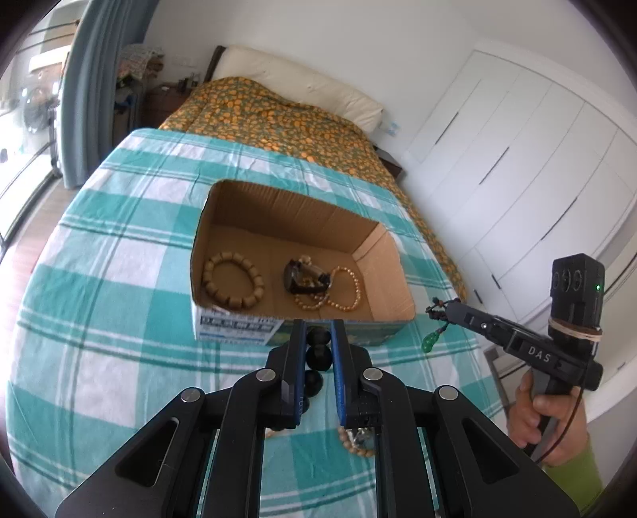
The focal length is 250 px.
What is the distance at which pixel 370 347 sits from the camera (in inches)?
14.06

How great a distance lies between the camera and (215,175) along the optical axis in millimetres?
465

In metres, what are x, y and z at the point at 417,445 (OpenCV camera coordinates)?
(0.026, 0.048, 0.048)

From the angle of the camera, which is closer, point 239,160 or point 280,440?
point 280,440

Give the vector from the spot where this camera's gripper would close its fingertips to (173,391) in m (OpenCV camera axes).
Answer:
(-0.150, 0.099, 0.071)

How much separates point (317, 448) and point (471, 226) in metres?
2.209

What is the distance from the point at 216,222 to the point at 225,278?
4.18 inches

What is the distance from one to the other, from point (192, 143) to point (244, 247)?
0.378 meters

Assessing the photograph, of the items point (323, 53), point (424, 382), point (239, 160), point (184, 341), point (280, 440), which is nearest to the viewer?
point (280, 440)

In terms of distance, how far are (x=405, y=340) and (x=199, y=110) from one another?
180.2 centimetres

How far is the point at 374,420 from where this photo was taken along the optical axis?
0.065 metres

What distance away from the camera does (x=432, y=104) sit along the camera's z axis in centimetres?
221.3

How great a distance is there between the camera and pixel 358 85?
1.975 metres

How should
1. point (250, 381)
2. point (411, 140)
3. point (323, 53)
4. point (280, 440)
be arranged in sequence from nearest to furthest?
point (250, 381) → point (280, 440) → point (323, 53) → point (411, 140)

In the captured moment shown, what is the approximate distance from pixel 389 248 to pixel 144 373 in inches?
15.65

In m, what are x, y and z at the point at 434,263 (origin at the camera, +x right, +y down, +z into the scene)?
(0.324, -0.001, 0.625)

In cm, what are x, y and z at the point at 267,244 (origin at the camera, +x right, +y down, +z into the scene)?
(-8.0, -3.2, 39.8)

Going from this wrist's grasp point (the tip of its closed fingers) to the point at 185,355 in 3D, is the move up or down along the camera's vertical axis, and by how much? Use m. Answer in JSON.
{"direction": "down", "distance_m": 0.068}

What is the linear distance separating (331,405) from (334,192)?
1.699 feet

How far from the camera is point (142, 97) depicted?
52.11 inches

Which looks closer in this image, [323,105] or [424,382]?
[424,382]

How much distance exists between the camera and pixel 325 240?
443mm

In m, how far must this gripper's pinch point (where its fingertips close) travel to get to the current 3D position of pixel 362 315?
0.273

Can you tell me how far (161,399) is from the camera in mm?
189

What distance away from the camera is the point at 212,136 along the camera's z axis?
3.841 ft

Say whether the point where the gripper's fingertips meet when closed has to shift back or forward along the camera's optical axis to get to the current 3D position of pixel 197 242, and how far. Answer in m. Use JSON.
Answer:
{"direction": "forward", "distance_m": 0.119}

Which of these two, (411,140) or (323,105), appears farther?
(411,140)
